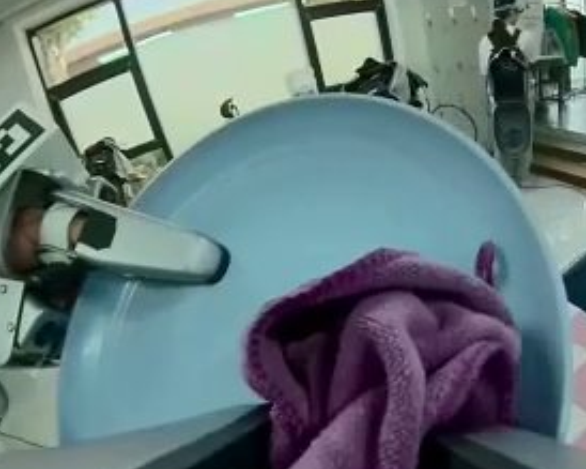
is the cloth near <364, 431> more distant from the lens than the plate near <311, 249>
No

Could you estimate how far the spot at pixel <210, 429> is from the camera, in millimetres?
82mm

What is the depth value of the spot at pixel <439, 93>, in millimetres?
2862mm

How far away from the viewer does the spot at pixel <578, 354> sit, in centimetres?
34.1cm

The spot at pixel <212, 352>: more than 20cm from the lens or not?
No

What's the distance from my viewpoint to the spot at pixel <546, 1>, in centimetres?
296.1cm

